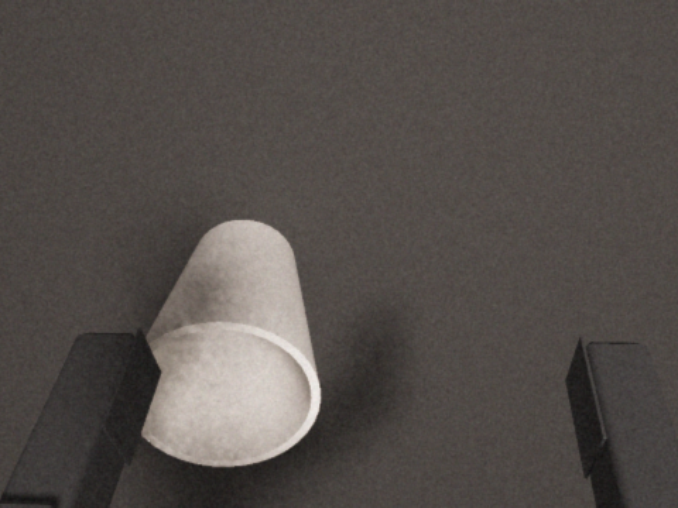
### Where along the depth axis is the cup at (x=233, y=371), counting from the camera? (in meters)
0.273 meters

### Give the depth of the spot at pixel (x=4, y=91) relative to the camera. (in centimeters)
25.7 centimeters

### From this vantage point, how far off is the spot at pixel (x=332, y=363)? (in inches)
13.2 inches

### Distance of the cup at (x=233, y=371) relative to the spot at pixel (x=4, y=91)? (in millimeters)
144 millimeters

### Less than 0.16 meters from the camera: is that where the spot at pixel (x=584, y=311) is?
No

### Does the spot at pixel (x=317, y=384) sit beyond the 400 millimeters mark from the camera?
No

